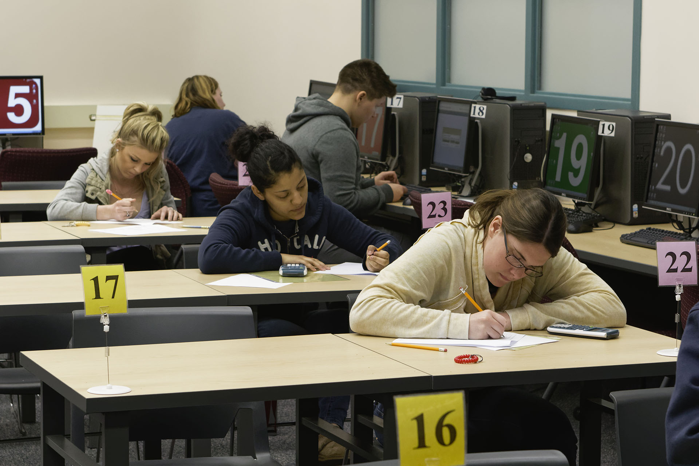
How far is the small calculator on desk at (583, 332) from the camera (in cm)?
455.1
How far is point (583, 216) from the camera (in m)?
7.766
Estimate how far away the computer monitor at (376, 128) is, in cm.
1047.7
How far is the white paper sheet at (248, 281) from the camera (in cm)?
571.1
